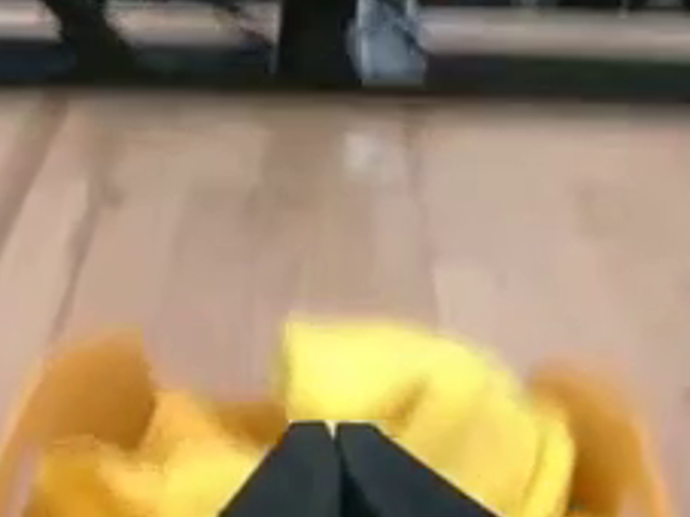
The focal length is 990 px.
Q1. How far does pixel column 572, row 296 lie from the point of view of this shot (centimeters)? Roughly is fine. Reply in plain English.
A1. The distance from the camera to pixel column 572, row 296 is 54 centimeters.

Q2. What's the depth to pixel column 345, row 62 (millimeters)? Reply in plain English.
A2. Pixel column 345, row 62 lies at roughly 720 millimeters from the camera.

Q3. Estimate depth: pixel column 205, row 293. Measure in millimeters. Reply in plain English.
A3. The depth of pixel column 205, row 293 is 512 millimeters.

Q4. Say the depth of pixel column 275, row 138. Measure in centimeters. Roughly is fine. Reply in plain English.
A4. The depth of pixel column 275, row 138 is 67 centimeters.

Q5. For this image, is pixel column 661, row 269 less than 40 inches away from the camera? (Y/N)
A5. Y

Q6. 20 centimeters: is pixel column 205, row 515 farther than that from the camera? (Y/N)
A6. Y

